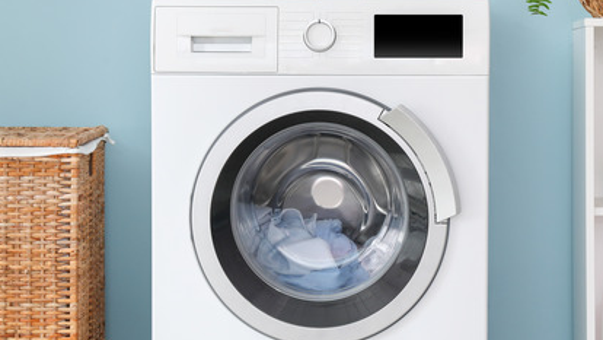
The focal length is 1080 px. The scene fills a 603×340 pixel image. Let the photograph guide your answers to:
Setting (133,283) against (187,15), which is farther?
(133,283)

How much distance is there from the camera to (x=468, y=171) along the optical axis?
86.5 inches

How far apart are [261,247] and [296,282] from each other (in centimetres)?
10

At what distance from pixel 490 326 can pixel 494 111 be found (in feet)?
1.74

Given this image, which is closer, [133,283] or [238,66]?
[238,66]

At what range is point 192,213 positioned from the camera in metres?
2.22

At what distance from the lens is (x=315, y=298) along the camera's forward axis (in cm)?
222

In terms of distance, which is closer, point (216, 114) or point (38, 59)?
point (216, 114)

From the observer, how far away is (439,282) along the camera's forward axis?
221cm

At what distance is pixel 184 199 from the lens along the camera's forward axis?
7.37 feet

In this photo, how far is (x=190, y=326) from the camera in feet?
7.41

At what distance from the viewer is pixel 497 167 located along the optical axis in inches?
103

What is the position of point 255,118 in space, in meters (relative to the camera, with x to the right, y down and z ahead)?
(-0.09, -0.10, 2.19)

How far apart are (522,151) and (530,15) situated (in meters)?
0.33

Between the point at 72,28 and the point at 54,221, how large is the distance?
62 cm

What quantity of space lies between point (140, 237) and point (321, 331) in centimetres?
69

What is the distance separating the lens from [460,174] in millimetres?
2195

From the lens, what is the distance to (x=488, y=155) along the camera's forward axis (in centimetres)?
240

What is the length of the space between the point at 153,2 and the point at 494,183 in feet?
3.10

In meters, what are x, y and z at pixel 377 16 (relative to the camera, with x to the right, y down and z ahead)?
(0.16, -0.31, 2.20)

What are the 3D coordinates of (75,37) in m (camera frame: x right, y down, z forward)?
(-0.56, -0.33, 2.70)
